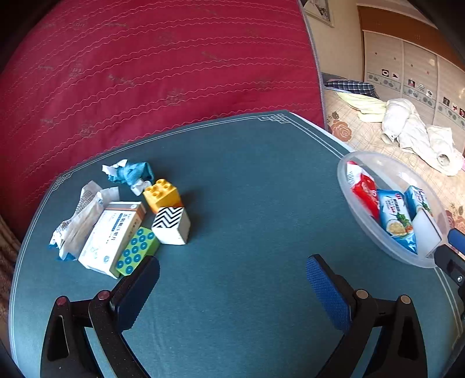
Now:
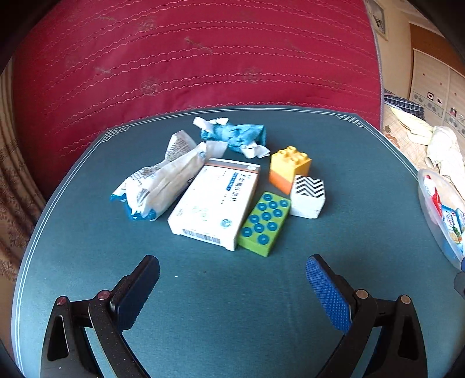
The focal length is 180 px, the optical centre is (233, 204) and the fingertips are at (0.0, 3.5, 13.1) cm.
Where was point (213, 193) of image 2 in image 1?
[103, 234]
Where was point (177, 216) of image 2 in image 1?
[82, 256]
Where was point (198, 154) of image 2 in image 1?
[97, 202]
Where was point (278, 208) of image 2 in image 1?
[145, 241]
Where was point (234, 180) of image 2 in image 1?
[118, 220]
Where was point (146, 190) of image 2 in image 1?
[63, 240]
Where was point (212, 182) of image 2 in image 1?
[104, 225]
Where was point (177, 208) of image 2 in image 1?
[83, 250]
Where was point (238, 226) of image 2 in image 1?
[112, 260]
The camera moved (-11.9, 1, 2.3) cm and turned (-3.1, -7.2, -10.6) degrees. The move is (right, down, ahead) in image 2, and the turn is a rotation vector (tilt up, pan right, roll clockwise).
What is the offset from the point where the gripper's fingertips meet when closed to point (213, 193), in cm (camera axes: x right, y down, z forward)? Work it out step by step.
Same point in image 1: (103, 234)
Lens distortion: too large to triangulate
Depth ≈ 17.3 cm
Right of the camera = (x - centre x) · depth / focal length = (213 - 233) · 17.3 / 180 = -1.9 cm
Down from the camera = (y - centre y) · depth / focal length = (193 - 204) · 17.3 / 180 = -1.1 cm
From the fingertips = (right, down, depth) - fingertips = (-1.9, -1.1, 17.3) - (0.0, 3.5, 13.1) = (-1.9, -4.6, 4.2) cm
If I closed now, would that point be between the fingertips? no
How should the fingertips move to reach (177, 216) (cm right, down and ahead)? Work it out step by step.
Same point in image 1: (82, 256)
Lens distortion: too large to triangulate
Depth ≈ 15.5 cm
Right of the camera ≈ -5.0 cm
Down from the camera ≈ 1.1 cm
From the fingertips = (right, down, depth) - fingertips = (-5.0, 1.1, 15.5) - (0.0, 3.5, 13.1) = (-5.0, -2.4, 2.4) cm
If I closed now, would that point be between the fingertips? no
